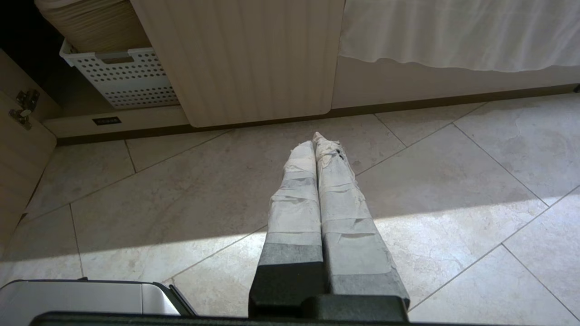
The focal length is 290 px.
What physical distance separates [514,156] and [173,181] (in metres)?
0.991

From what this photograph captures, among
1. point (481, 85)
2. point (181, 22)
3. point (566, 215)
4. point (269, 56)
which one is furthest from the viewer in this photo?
point (481, 85)

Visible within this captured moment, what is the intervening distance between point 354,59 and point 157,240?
681 mm

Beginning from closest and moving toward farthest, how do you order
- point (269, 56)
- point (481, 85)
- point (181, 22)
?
point (181, 22) < point (269, 56) < point (481, 85)

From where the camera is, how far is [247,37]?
25.25 inches

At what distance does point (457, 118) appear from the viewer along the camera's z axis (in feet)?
3.029

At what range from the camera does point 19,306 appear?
431 mm

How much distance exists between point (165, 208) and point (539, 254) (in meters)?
0.948

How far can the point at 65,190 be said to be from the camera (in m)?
0.828

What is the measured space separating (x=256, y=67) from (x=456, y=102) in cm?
66.2

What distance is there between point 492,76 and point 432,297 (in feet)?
2.145

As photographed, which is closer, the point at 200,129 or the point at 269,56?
the point at 269,56

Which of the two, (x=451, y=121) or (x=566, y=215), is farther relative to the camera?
(x=451, y=121)

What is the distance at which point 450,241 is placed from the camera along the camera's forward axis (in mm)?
719

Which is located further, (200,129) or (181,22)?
(200,129)

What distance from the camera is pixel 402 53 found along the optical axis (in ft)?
2.388

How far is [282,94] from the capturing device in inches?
31.48

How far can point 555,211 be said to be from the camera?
2.477ft

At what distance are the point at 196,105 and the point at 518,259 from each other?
898 mm

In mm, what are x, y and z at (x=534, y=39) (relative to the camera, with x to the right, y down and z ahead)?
(611, -317, 728)

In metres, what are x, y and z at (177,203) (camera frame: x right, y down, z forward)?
(-0.310, 0.107, 0.796)

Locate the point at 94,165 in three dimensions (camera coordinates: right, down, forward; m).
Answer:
(-0.590, 0.004, 0.869)

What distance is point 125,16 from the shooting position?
68.5 cm
